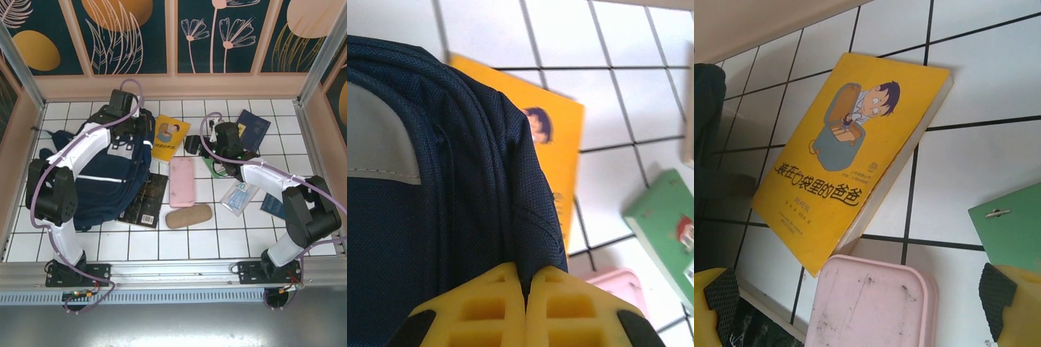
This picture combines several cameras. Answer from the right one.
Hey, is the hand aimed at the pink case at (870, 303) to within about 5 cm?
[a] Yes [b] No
[b] No
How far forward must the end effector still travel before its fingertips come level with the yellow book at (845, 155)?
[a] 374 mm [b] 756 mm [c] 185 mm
[c] 185 mm
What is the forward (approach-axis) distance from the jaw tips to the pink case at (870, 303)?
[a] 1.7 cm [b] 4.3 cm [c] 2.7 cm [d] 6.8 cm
[d] 6.8 cm
